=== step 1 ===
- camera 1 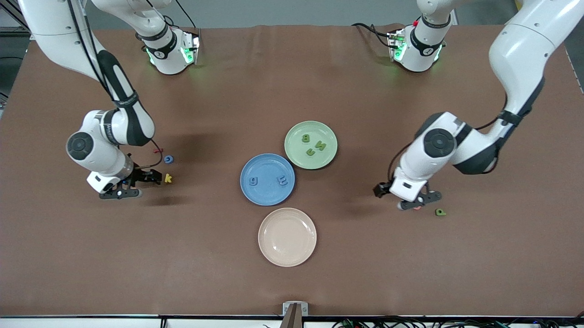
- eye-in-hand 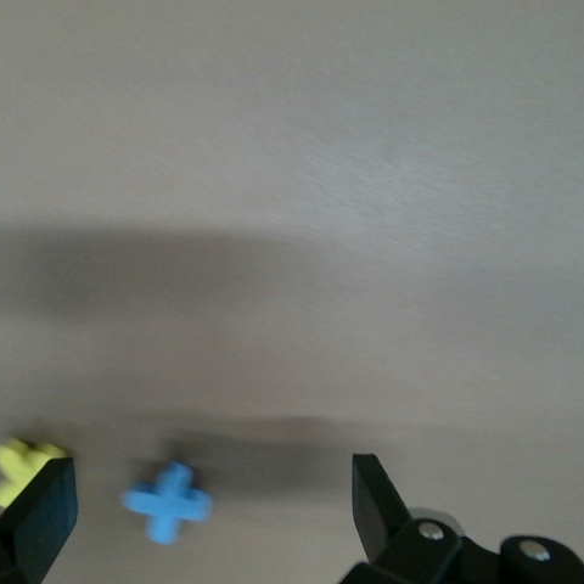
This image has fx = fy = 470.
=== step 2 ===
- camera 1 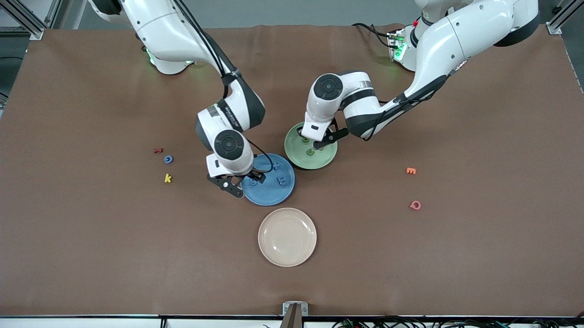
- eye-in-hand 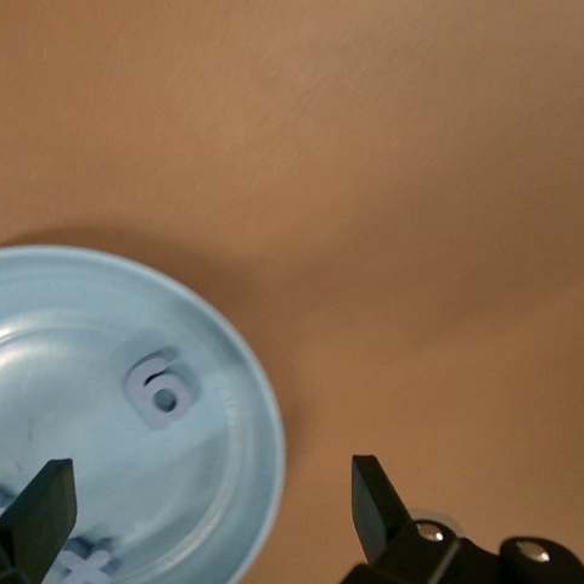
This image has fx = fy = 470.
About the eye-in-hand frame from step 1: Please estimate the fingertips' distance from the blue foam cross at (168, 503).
0.029 m
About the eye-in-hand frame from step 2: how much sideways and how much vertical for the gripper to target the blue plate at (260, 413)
0.019 m right; 0.000 m up
